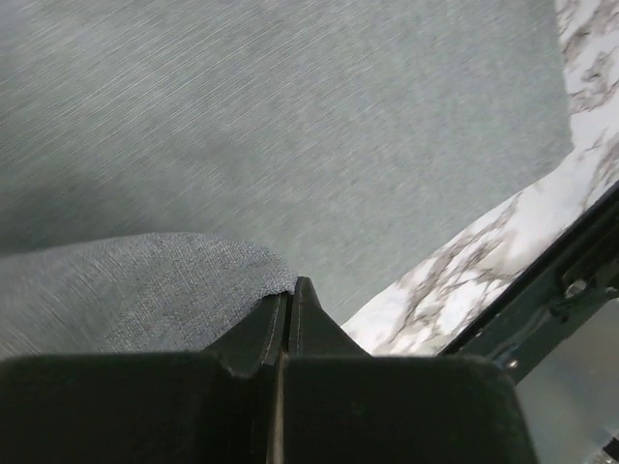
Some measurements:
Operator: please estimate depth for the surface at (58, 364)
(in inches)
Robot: Around 1.3 in.
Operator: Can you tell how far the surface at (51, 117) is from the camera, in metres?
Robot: Around 0.157 m.
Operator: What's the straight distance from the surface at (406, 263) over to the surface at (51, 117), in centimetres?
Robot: Around 22.6 cm.
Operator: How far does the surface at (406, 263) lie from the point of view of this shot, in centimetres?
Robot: Around 27.8 cm.
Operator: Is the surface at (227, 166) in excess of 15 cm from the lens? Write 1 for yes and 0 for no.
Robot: 1
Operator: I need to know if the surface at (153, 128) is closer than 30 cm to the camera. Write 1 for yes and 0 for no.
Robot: 1
